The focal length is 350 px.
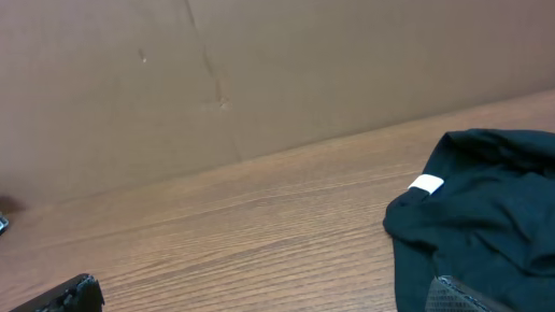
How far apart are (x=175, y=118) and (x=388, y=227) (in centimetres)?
41.2

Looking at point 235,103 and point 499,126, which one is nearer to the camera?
point 499,126

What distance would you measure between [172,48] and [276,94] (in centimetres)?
18.4

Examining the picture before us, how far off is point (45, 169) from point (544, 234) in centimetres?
77.3

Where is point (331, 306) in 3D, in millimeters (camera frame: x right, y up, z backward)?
(48, -133, -307)

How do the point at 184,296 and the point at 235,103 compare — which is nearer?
the point at 184,296

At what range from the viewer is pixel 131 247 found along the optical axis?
1.567 feet

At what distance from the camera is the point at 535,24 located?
543mm

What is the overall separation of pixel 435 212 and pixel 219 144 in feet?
1.302

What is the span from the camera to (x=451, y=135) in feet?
1.354

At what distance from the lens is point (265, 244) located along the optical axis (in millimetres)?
409

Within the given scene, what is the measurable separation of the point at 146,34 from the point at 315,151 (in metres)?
0.333

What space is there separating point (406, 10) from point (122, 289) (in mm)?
548

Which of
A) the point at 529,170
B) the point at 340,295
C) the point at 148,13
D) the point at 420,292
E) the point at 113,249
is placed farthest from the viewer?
the point at 148,13

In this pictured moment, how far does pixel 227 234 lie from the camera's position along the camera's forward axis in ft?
1.467

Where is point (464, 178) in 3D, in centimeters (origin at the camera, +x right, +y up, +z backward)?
(20.4, -2.4, -38.8)

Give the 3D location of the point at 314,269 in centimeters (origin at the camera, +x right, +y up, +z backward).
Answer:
(3.8, -11.5, -35.3)

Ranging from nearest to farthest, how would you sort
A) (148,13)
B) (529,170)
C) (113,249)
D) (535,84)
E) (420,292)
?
(420,292) → (529,170) → (113,249) → (148,13) → (535,84)

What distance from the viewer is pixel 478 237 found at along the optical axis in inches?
12.30

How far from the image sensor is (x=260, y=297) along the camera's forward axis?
13.24 inches

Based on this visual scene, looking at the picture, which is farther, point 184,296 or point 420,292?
point 184,296

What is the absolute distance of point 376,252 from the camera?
35.1cm

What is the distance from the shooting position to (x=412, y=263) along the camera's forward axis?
31.5 centimetres
